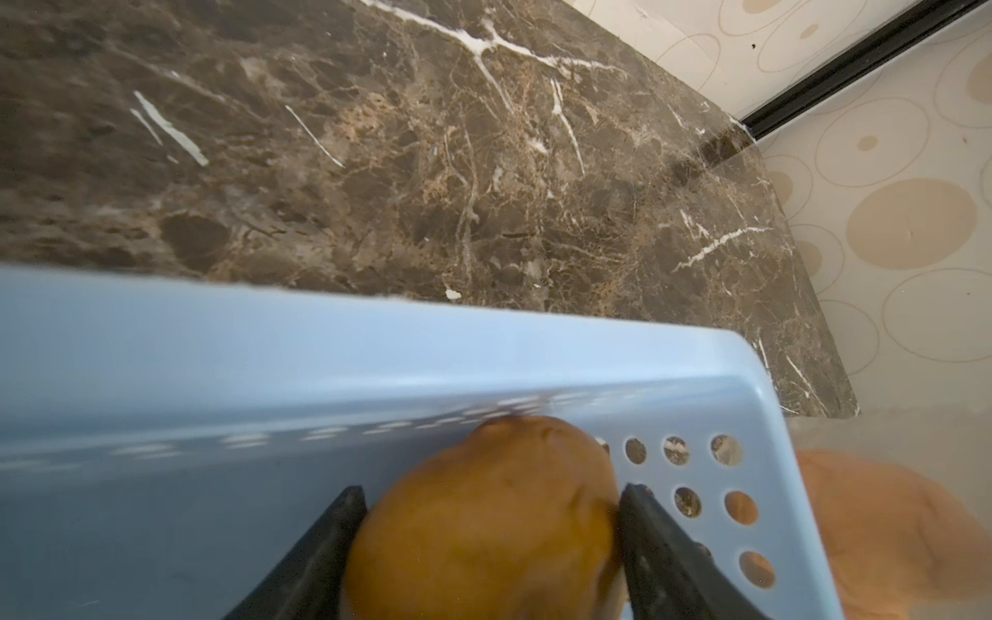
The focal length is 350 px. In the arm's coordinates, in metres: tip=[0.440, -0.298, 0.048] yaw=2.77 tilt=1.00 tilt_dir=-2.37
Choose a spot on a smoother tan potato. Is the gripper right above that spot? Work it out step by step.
Smoother tan potato: at (487, 537)
Spot straight below the gripper: (492, 505)
Error right in the image ≈ -0.017 m
Error up in the image ≈ -0.002 m
Image right, in the arm's axes = (cos(yaw), sin(yaw)) = (cos(2.77), sin(2.77)) = (-0.932, 0.363)
Image up, in the arm's axes = (-sin(yaw), cos(yaw)) = (-0.363, -0.932)
Move = error right · image right + error up · image up = -0.017 · (-0.932, 0.363) + (-0.002) · (-0.363, -0.932) = (0.017, -0.004) m
New position = tip + move = (0.440, -0.298) + (0.017, -0.004) = (0.457, -0.302) m
Distance to move = √(0.017² + (-0.004)²) = 0.017 m
Lined up (within 0.02 m)? 0.017 < 0.02, so yes
